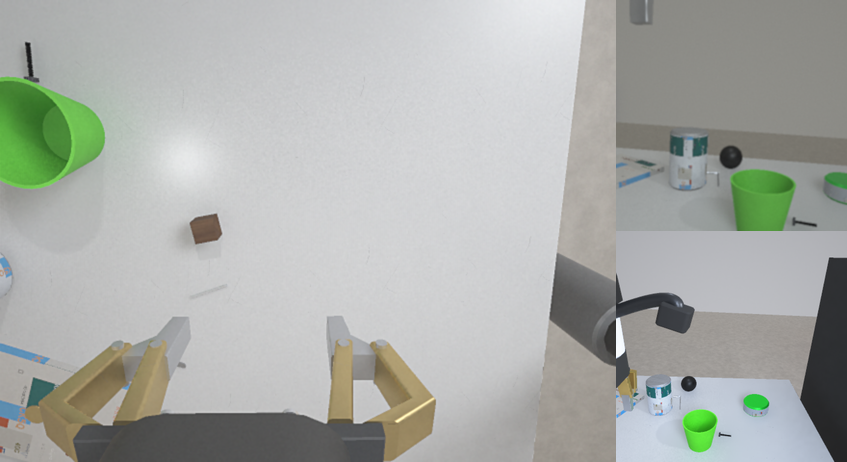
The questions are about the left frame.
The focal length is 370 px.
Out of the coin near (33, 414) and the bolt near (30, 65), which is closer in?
Looks like the bolt.

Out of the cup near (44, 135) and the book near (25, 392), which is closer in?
Looks like the cup.

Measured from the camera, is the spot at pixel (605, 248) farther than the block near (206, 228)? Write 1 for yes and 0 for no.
1

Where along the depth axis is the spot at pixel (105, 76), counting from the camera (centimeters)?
It's roughly 36.6 centimeters from the lens.

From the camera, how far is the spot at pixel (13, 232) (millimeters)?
Looks like 408 millimeters.

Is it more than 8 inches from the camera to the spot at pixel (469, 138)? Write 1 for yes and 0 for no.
1

